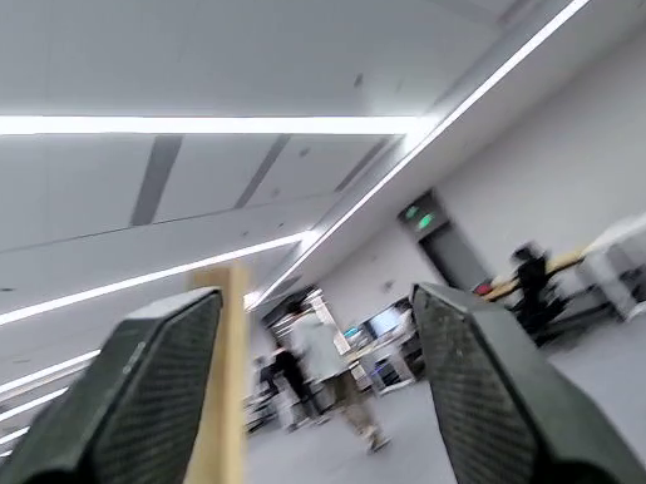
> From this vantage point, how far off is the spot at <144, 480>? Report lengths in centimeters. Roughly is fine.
6
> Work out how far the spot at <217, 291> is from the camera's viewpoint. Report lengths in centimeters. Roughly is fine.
10
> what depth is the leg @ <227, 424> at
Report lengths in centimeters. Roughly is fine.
13
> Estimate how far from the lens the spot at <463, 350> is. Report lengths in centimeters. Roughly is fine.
7
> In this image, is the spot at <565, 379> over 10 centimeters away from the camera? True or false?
false
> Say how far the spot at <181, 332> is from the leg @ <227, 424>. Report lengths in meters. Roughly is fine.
0.07
